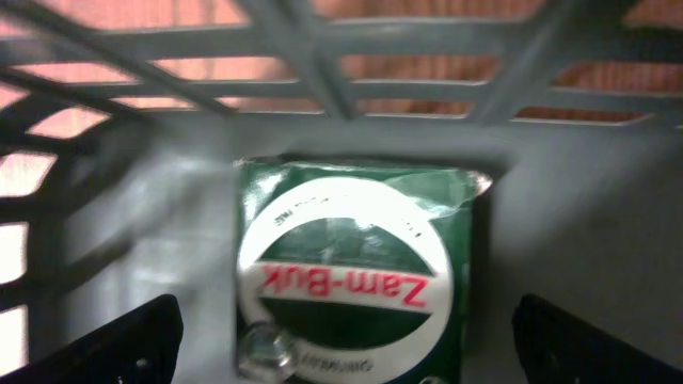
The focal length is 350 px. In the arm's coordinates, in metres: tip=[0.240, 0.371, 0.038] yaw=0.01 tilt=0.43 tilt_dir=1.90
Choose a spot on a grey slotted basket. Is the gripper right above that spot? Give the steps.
Grey slotted basket: at (126, 213)
Spot straight below the gripper: (340, 315)
Gap right in the image ≈ -0.081 m
Gap up in the image ≈ 0.025 m
Image right, in the arm's axes = (cos(yaw), sin(yaw)) = (cos(0.01), sin(0.01)) = (1.000, 0.010)
Image up, in the arm's axes = (-sin(yaw), cos(yaw)) = (-0.010, 1.000)
Move = gap right · image right + gap up · image up = -0.081 · (1.000, 0.010) + 0.025 · (-0.010, 1.000) = (-0.081, 0.024) m
New position = tip + move = (0.240, 0.371) + (-0.081, 0.024) = (0.159, 0.395) m
Length of the move = √((-0.081)² + 0.024²) = 0.084 m
Lined up (within 0.02 m)? 0.084 ≥ 0.02, so no
